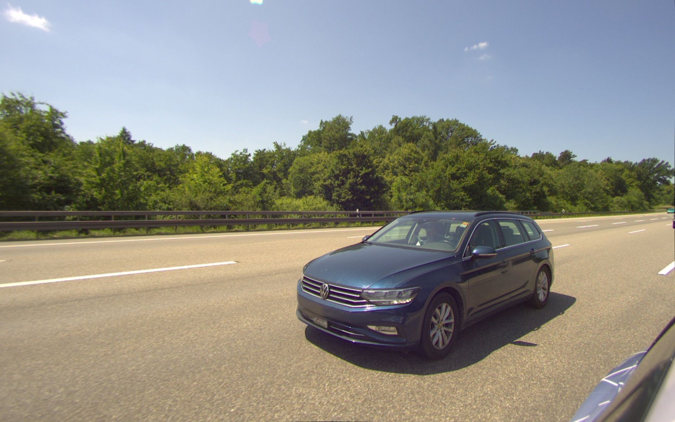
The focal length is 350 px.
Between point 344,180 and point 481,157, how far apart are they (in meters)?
27.1

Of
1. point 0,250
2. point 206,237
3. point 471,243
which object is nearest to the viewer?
point 471,243

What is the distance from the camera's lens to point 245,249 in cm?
1151

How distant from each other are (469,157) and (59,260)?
157 feet

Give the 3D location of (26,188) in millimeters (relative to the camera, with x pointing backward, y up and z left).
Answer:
(-18897, 977, 16604)

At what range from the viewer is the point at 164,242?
13524mm

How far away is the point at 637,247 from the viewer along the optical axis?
44.7ft

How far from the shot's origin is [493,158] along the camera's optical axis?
58.0m

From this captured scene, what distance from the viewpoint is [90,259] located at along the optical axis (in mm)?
9233

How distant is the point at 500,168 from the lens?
5694 centimetres

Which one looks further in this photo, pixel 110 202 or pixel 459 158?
pixel 459 158

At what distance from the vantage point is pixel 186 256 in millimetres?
9819

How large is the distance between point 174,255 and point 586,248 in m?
14.4

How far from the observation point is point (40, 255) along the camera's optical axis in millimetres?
9757

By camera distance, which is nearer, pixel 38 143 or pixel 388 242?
pixel 388 242

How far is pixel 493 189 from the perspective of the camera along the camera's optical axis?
176 ft

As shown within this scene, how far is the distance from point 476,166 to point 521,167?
1200cm

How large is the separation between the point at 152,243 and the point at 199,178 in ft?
47.7

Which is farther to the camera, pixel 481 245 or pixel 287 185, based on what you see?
pixel 287 185

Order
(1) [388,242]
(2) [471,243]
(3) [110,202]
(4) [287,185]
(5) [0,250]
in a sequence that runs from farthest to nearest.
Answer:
(4) [287,185] → (3) [110,202] → (5) [0,250] → (1) [388,242] → (2) [471,243]

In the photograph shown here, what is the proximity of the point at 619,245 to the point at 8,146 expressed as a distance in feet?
93.3

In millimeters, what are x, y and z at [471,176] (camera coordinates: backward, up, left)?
(-47684, 4028, -18991)

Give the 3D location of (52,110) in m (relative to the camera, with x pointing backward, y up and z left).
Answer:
(-21.80, 5.77, 17.52)
